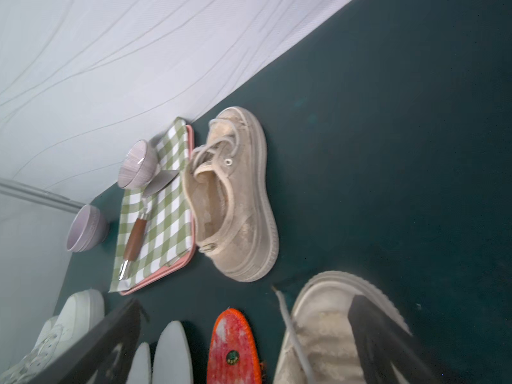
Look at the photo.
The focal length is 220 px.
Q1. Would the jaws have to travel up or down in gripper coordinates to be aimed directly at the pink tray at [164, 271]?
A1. Down

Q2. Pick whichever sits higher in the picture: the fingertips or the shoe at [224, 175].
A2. The shoe at [224, 175]

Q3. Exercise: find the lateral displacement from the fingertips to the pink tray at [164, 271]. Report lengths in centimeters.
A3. Left by 12.3 cm

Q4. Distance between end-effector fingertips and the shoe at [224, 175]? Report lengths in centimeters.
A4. 15.9 cm

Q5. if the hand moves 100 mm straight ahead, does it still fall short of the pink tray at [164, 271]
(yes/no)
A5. Yes

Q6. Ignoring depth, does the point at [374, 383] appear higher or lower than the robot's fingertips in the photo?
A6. Lower

